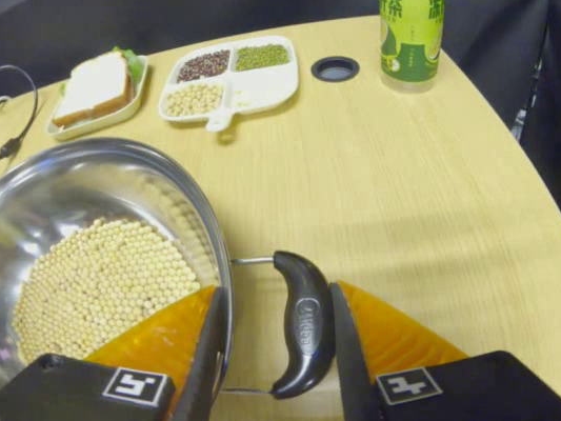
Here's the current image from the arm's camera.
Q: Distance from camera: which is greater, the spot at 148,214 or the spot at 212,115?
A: spot at 212,115
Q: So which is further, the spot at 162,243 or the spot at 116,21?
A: spot at 116,21
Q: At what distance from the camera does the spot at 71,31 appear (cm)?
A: 47.2
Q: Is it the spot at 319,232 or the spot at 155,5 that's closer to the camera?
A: spot at 319,232
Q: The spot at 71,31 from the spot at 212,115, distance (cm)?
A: 46.1
